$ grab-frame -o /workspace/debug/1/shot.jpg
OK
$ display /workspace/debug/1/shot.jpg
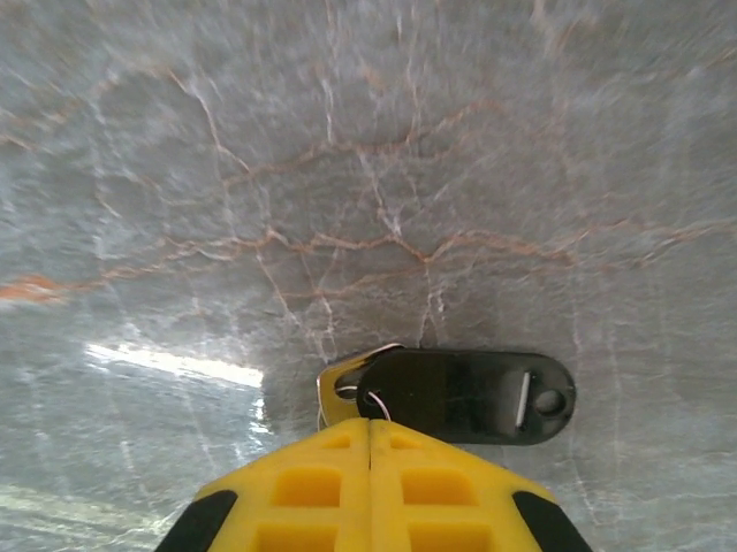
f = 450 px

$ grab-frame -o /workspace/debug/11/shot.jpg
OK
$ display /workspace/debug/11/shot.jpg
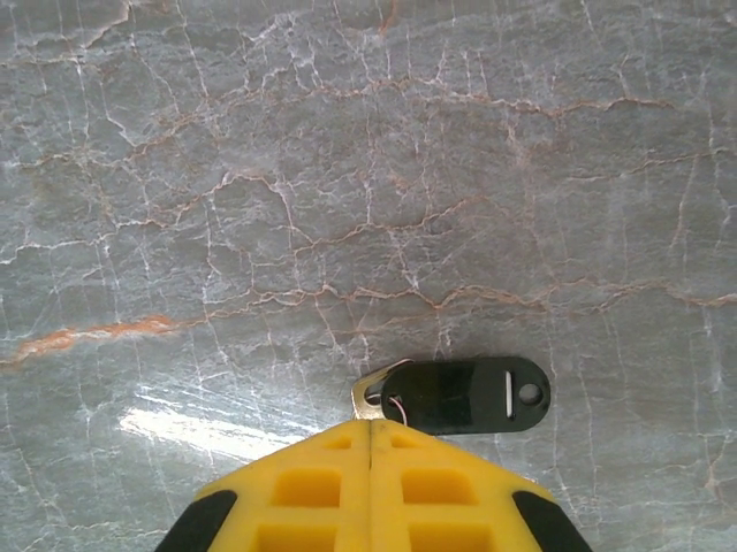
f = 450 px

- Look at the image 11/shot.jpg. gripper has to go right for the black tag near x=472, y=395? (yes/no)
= yes
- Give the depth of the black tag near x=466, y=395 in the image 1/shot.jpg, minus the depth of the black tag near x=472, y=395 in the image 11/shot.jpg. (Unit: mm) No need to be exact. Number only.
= -31
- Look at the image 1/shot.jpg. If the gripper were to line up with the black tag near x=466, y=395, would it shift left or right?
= right
